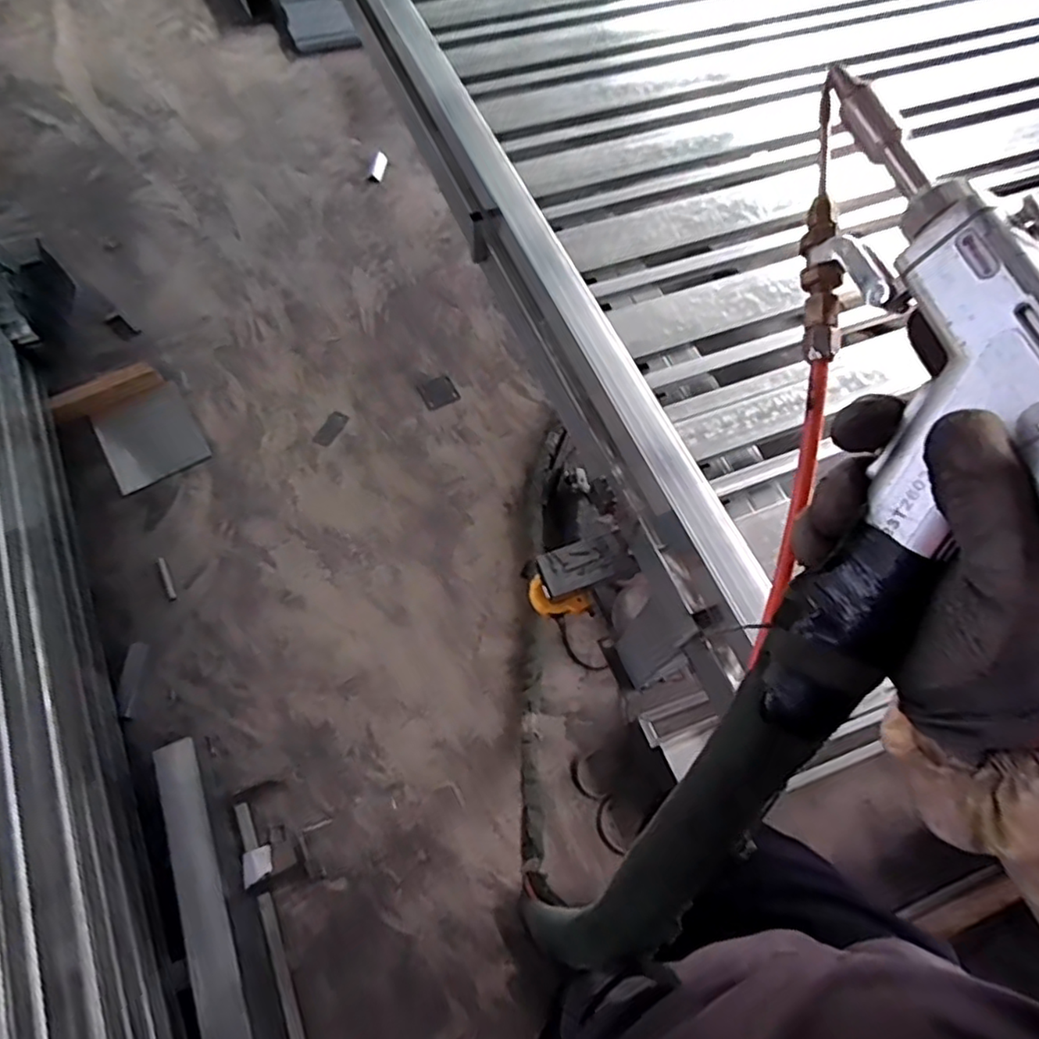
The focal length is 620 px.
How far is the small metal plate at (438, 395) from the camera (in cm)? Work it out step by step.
Endpoints: (422, 400), (455, 386)
Actual size ≈ 10.3 cm
Size in pixels = √((455 − 422)² + (400 − 386)²) = 36 px
Distance = focal length × actual size ÷ size in pixels = 620 × 10.3 ÷ 36 = 177.4 cm
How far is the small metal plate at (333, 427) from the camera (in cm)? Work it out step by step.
Endpoints: (343, 412), (319, 445)
Actual size ≈ 11.3 cm
Size in pixels = √((343 − 319)² + (445 − 412)²) = 41 px
Distance = focal length × actual size ÷ size in pixels = 620 × 11.3 ÷ 41 = 170.9 cm
